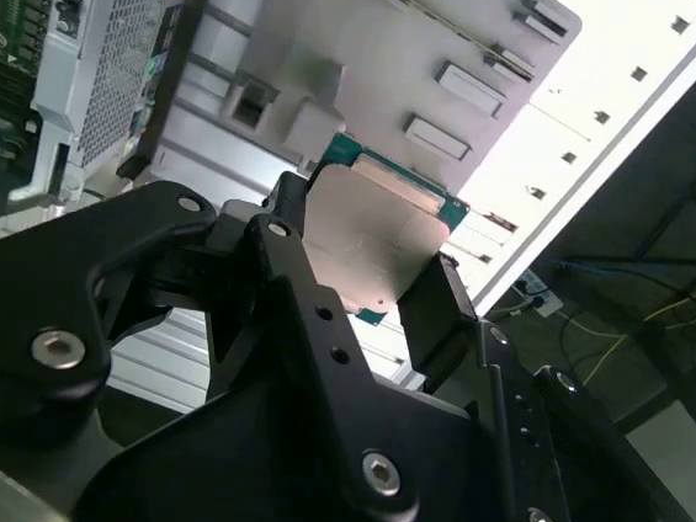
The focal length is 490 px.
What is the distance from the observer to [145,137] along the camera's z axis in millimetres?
405

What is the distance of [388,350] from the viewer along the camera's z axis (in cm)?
55.5

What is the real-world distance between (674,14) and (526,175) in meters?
0.155

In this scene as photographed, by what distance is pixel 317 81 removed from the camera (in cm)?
39.2

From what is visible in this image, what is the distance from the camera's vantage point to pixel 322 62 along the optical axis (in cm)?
38.4

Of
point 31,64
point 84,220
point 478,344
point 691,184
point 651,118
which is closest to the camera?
point 84,220

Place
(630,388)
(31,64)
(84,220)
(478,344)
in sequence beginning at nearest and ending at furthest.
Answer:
(84,220)
(478,344)
(31,64)
(630,388)

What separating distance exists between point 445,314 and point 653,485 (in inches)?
2.27

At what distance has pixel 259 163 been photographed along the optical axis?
0.436m

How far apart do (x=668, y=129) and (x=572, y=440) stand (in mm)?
1381

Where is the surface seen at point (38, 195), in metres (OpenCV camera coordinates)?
(-0.187, -0.040, 0.286)

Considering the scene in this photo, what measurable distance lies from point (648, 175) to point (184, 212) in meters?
1.442

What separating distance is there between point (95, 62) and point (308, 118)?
0.116m

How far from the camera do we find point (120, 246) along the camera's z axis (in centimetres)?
8.1

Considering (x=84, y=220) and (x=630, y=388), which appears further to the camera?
(x=630, y=388)

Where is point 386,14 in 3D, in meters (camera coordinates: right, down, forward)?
(0.029, -0.186, 0.365)

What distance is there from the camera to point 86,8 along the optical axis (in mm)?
219

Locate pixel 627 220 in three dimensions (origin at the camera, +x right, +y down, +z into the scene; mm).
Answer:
(758, -109, 1339)

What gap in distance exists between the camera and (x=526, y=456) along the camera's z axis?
0.262 ft

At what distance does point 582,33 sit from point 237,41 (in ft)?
0.879

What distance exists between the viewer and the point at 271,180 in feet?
1.461

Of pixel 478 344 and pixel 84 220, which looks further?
pixel 478 344
